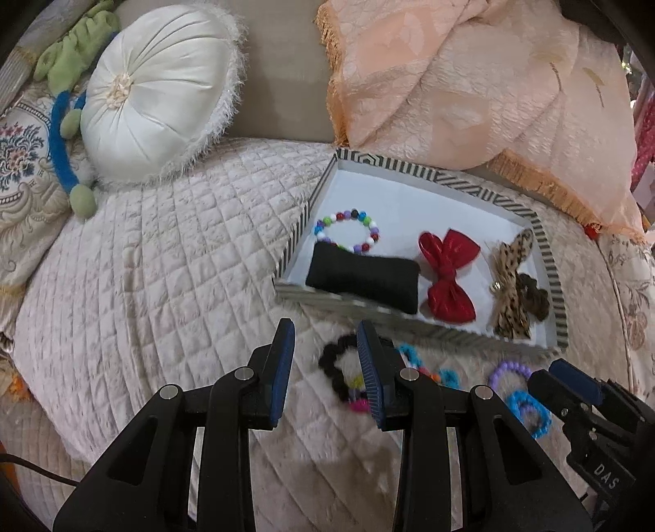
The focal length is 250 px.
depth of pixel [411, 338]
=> ~22.1 cm
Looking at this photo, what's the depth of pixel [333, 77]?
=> ~29.9 cm
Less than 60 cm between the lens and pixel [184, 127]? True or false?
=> True
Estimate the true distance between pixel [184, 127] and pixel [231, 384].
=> ~38.5 cm
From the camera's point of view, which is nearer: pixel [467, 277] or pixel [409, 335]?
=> Pixel [409, 335]
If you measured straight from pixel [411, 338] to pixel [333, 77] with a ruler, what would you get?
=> ~36.4 cm
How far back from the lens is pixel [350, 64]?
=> ~27.9 cm
